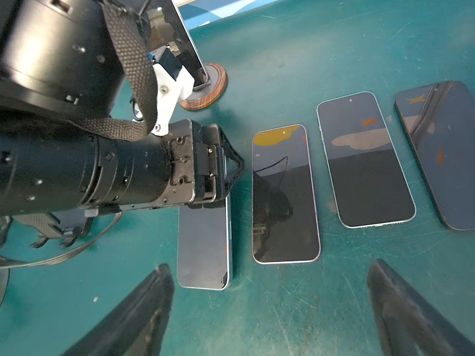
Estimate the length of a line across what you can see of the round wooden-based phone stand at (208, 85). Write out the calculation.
Actual span ≈ 8.6 cm
Edges: (193, 110), (221, 66)
Span in pixels = √((221 − 193)² + (110 − 66)²) = 52 px
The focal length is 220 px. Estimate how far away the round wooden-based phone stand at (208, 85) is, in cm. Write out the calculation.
Depth = focal length × actual span ÷ span in pixels = 220 × 8.6 ÷ 52 = 36.4 cm
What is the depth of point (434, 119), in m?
0.244
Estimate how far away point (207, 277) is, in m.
0.236
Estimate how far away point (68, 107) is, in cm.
10.7
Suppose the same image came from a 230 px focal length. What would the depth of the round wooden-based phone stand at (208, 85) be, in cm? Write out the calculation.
Depth = focal length × actual span ÷ span in pixels = 230 × 8.6 ÷ 52 = 38.0 cm
